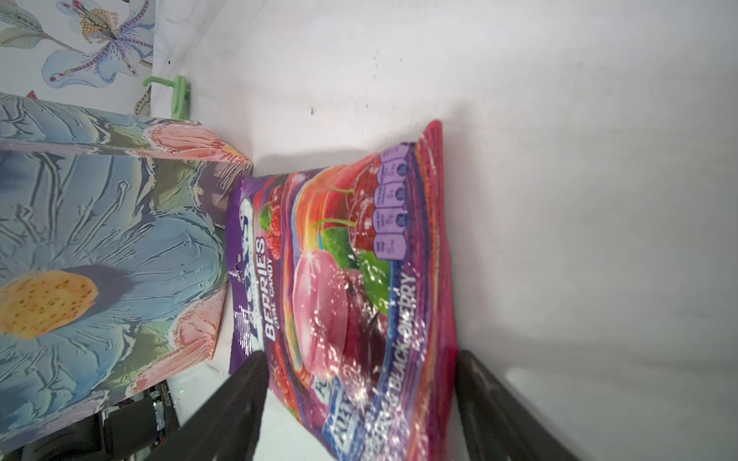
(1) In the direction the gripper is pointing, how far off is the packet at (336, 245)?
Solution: 0.021 m
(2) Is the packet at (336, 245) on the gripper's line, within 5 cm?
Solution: yes
